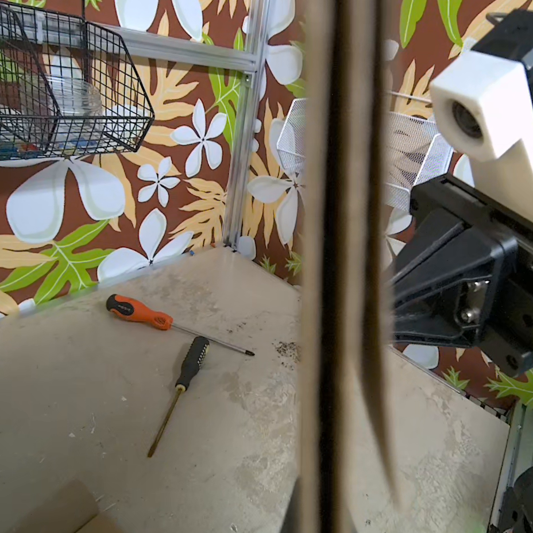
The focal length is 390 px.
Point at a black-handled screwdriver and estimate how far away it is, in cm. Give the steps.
Pixel: (192, 363)
Edge pixels: (148, 456), (204, 337)
Apparent size = sqrt((204 - 148)^2 + (456 - 337)^2) = 132 px
True size: about 18.3 cm
Depth = focal length * true size / apparent size = 390 * 18.3 / 132 = 54.1 cm
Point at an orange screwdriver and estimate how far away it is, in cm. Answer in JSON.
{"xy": [123, 306], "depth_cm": 63.7}
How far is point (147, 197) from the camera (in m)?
0.754
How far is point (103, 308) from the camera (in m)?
0.662
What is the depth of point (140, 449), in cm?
47.6
